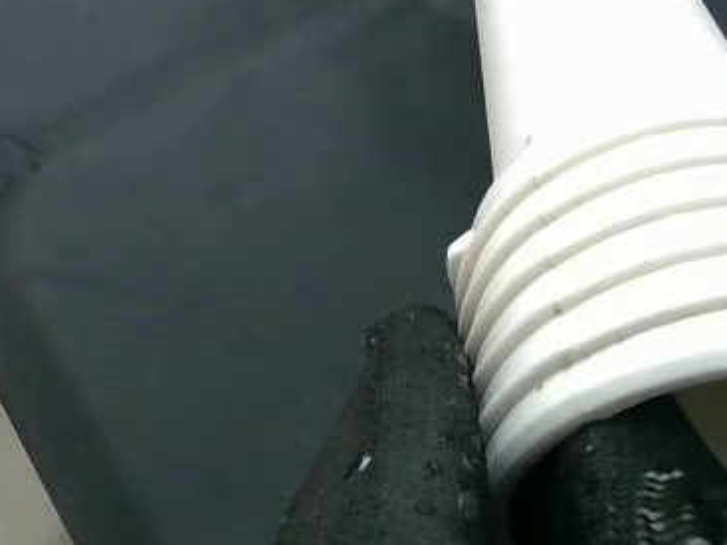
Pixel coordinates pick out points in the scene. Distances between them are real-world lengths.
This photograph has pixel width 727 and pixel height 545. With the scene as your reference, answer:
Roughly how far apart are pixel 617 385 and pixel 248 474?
0.282 feet

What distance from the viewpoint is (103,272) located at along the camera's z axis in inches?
6.91

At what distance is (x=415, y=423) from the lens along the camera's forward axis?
2.59 inches

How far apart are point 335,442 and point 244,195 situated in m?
0.119

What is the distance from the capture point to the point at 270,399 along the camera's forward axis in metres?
0.143

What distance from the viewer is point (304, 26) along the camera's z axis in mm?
222

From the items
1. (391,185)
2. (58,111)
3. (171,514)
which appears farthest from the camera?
(58,111)

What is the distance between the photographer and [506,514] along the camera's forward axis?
7.3 centimetres

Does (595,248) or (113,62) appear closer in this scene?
(595,248)

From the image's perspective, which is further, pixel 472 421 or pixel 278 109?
pixel 278 109

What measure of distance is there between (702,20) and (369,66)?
99 millimetres

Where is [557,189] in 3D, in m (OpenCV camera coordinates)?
(0.019, -0.008, 0.075)

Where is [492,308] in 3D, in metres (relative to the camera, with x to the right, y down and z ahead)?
(0.012, 0.003, 0.075)

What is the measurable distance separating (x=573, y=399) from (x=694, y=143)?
0.028m

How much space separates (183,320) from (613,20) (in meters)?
0.097

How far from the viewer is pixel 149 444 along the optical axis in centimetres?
14.4

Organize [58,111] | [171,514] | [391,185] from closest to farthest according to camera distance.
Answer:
[171,514], [391,185], [58,111]

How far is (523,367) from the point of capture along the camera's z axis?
6.7 centimetres

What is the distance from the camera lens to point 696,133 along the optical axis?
2.91 inches

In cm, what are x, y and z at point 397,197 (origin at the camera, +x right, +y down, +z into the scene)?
(0.7, -1.6, 16.7)

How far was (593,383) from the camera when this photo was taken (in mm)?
62
